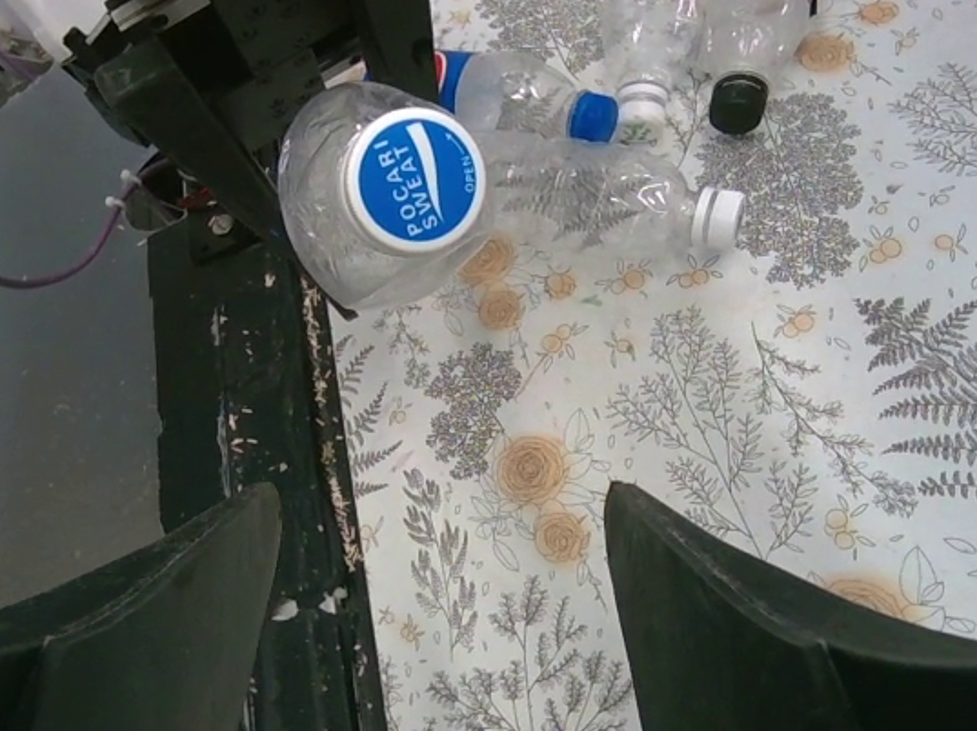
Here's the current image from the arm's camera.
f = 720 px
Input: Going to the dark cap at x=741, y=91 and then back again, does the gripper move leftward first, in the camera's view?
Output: No
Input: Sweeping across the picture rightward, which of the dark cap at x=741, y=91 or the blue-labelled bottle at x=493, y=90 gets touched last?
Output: The dark cap
